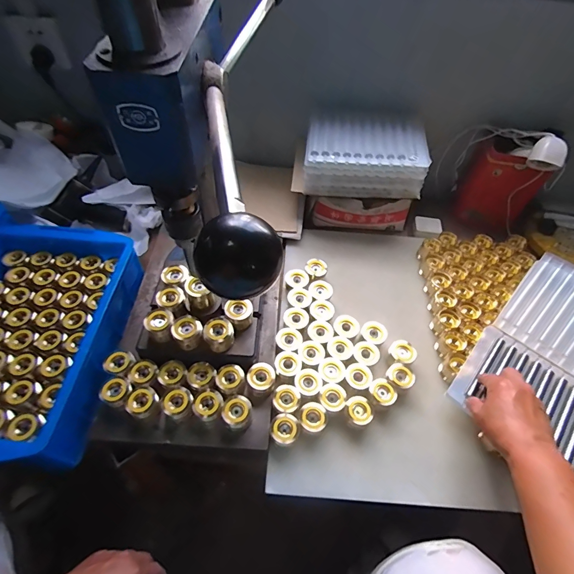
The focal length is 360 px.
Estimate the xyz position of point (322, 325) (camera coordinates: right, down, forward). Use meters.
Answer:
(0.060, 0.065, 0.601)

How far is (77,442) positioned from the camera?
484mm

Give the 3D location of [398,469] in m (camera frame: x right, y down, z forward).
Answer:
(0.158, 0.259, 0.507)

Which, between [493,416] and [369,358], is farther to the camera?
[369,358]

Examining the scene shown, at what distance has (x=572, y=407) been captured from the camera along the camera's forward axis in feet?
1.730

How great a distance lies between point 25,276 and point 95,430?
28.2cm

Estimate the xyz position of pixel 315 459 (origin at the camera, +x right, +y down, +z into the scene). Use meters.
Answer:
(0.041, 0.246, 0.511)

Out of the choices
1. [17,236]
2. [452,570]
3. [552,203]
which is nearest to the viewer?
[452,570]

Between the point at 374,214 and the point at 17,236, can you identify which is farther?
the point at 374,214

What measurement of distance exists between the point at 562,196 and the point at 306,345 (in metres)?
0.672

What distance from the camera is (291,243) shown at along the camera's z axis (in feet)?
2.437

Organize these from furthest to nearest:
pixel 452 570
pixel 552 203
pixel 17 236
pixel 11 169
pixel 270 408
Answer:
pixel 552 203
pixel 11 169
pixel 17 236
pixel 270 408
pixel 452 570

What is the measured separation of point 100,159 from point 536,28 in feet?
2.749

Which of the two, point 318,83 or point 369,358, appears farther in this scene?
point 318,83

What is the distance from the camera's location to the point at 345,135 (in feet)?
2.221

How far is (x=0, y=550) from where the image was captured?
41.9 cm

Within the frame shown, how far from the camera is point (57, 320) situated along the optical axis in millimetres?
536

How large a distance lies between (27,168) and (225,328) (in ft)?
1.726

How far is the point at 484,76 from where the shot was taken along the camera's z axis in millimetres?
672

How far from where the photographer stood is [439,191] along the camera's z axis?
31.44 inches

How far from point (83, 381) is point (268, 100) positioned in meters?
0.578

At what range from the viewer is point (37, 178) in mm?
680

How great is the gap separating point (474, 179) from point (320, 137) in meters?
0.348
